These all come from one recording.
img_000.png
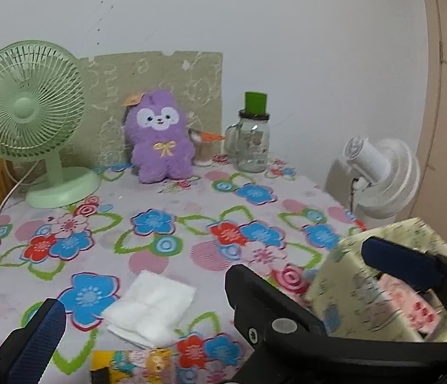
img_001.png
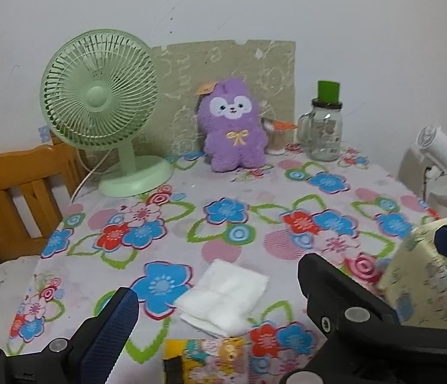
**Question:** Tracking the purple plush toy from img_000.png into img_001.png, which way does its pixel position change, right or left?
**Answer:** right

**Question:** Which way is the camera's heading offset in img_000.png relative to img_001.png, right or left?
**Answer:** right

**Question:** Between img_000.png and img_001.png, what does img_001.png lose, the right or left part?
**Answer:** right

